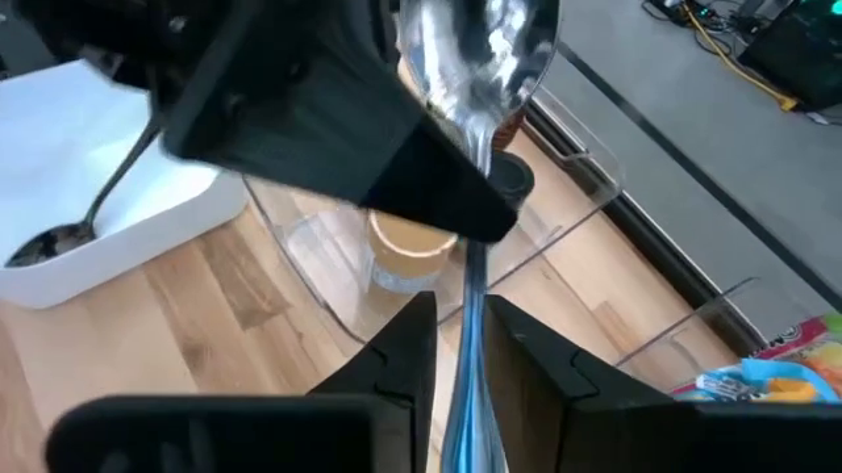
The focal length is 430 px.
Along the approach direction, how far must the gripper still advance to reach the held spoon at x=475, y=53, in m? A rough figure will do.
0.03 metres.
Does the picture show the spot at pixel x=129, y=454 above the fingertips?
No.
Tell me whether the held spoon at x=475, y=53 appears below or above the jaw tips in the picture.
Above.
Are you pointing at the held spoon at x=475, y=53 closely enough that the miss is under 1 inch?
no
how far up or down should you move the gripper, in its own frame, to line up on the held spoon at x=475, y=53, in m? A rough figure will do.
Up: 0.06 metres.
